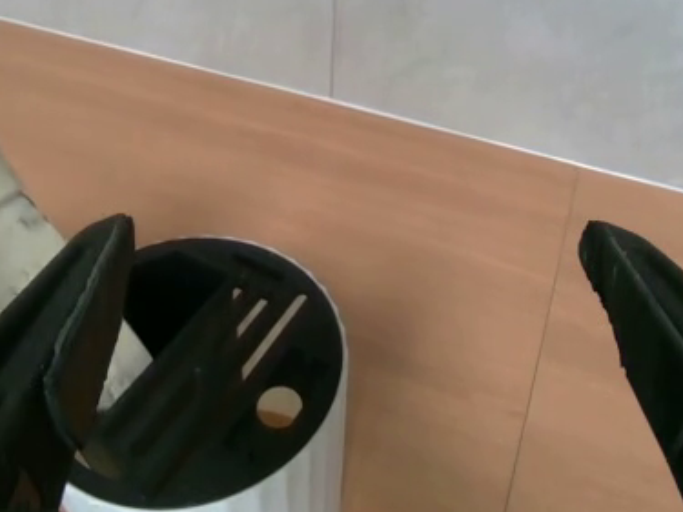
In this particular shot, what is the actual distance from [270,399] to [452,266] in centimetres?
33.8

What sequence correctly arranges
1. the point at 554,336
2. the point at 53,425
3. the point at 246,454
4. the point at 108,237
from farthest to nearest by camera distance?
the point at 554,336 → the point at 246,454 → the point at 108,237 → the point at 53,425

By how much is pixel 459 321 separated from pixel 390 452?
0.139 meters

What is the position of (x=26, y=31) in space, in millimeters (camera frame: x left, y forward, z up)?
(482, 878, 342)

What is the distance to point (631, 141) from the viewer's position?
2.106ft

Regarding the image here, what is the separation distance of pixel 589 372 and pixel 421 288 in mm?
153

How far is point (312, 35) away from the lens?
69.7 cm

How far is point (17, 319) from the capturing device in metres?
0.087

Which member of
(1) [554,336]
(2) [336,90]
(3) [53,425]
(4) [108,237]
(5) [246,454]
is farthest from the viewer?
(2) [336,90]

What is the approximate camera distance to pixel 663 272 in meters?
0.102

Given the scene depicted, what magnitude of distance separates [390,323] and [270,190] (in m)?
0.213

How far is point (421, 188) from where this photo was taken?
64.2cm

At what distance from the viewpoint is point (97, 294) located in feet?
0.327

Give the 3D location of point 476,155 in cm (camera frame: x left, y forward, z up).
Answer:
(-15.0, 67.4, 11.3)

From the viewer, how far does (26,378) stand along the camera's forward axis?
79mm

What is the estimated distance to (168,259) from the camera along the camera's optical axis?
0.960ft

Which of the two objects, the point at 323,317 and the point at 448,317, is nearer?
the point at 323,317

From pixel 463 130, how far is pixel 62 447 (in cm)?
67.1

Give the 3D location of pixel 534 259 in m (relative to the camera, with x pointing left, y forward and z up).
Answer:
(-0.183, 0.574, -0.004)

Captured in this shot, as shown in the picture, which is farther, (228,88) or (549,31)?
(228,88)

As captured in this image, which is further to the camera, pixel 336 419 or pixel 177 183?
pixel 177 183

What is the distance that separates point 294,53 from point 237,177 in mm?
188

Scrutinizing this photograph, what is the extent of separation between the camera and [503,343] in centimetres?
50.5
